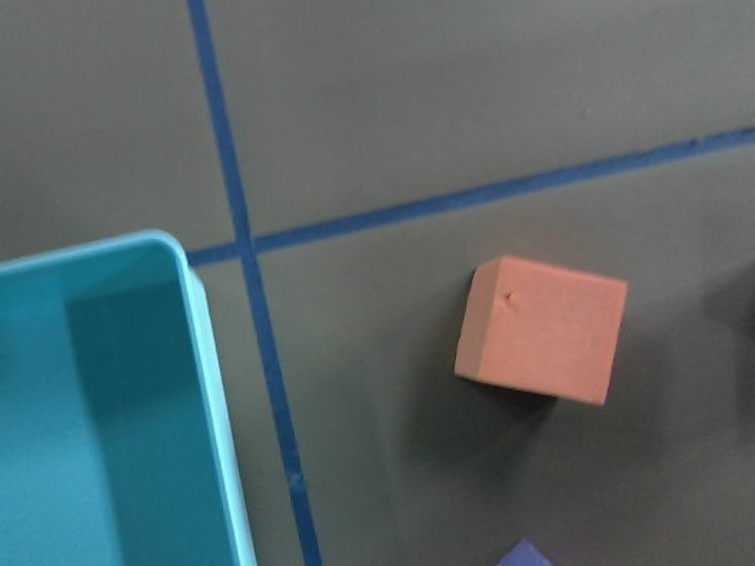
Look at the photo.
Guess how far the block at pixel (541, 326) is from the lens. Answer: Approximately 12.9in
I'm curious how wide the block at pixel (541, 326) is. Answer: Approximately 3.0in
